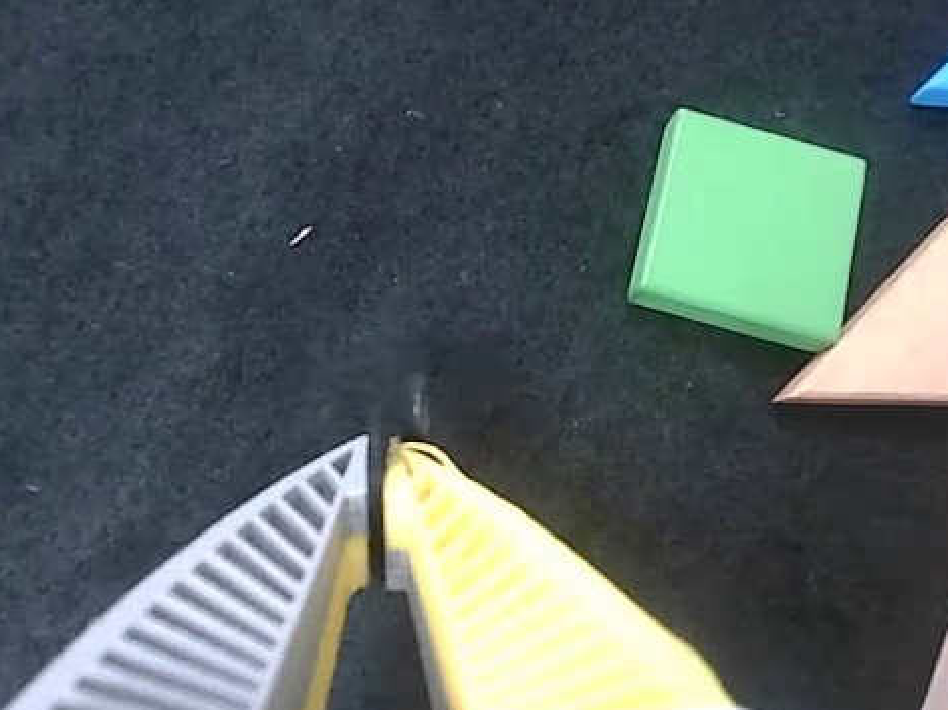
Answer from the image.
(1) The green square @ 753,210 — how wide is it in reality in inches?
Solution: approx. 1.4 in
(2) what depth is the green square @ 753,210 at
I need it in inches.
Solution: approx. 6.1 in
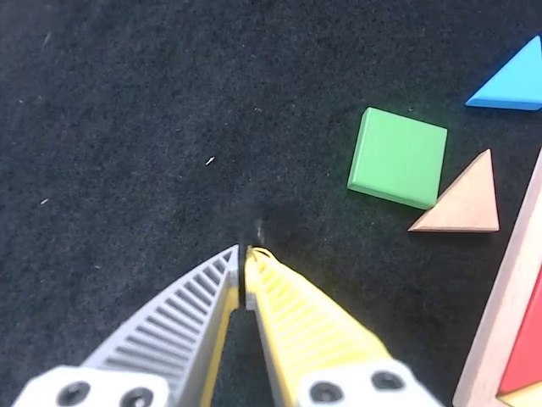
(3) what depth is the small bright blue triangle @ 514,88 at
I need it in inches.
Solution: approx. 6.5 in
